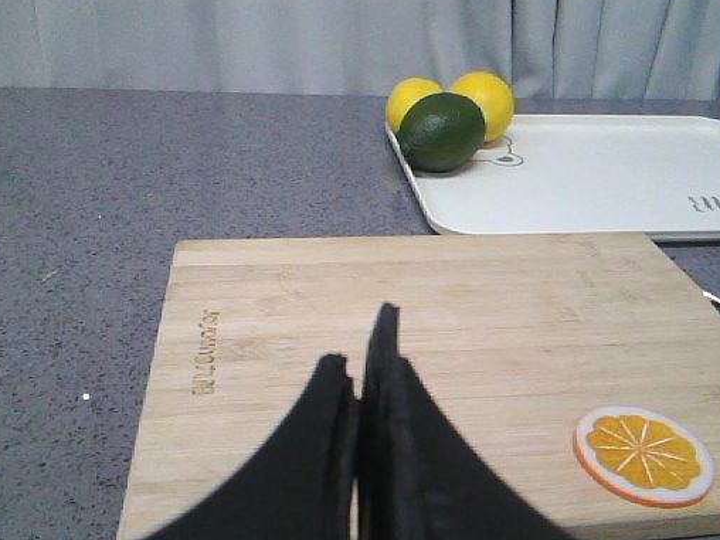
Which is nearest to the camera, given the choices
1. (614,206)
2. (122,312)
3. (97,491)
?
(97,491)

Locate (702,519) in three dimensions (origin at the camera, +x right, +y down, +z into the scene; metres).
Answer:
(0.140, 0.102, 0.288)

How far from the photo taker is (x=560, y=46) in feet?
2.68

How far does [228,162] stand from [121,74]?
0.24 meters

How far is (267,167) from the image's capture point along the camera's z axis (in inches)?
24.16

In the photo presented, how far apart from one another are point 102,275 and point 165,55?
404mm

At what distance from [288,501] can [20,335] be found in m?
0.36

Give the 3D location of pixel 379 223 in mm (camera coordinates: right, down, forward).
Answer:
(15, -36, 530)

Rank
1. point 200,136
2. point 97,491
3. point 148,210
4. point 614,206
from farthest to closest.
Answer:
point 200,136 > point 614,206 > point 148,210 > point 97,491

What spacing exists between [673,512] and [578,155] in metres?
0.45

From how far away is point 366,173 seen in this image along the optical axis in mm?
614

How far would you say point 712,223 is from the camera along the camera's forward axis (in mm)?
554

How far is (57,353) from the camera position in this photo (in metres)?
0.38

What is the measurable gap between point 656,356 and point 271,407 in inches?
8.18

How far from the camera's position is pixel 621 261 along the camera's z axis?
0.47 metres

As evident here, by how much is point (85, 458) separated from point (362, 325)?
15.1cm

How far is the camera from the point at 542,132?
72.7 cm

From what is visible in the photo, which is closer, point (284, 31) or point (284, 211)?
point (284, 211)

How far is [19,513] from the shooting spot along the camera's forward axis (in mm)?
291

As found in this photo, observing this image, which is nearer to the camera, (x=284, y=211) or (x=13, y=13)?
(x=284, y=211)

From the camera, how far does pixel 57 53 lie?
29.71 inches

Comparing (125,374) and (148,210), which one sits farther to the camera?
(148,210)

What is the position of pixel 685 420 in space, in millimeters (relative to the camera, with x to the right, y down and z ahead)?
(155, 71, 334)
